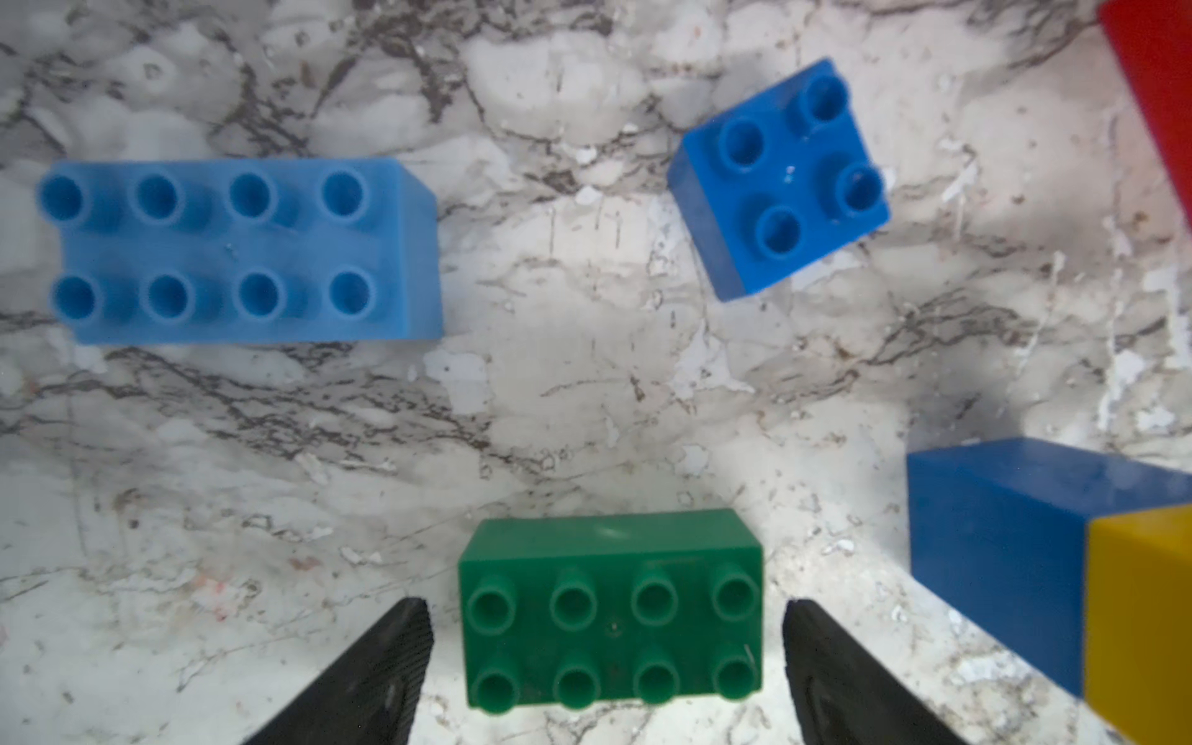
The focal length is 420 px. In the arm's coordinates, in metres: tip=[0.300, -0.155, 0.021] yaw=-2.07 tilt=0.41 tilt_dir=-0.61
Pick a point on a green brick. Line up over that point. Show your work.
Green brick: pixel (609, 610)
Spot straight below the gripper: (601, 616)
Error right in the picture ≈ 0.001 m
Error up in the picture ≈ 0.006 m
Picture right, in the arm's axes = (cos(yaw), sin(yaw)) = (cos(-2.07), sin(-2.07)) = (-0.479, -0.878)
Picture up, in the arm's axes = (-sin(yaw), cos(yaw)) = (0.878, -0.479)
Move = error right · picture right + error up · picture up = 0.001 · (-0.479, -0.878) + 0.006 · (0.878, -0.479) = (0.005, -0.004) m
Target = tip + move = (0.300, -0.155) + (0.005, -0.004) = (0.305, -0.159) m
Length of the move = √(0.005² + (-0.004)²) = 0.006 m
Lined up before the move (within 0.02 m)? 0.006 < 0.02, so yes
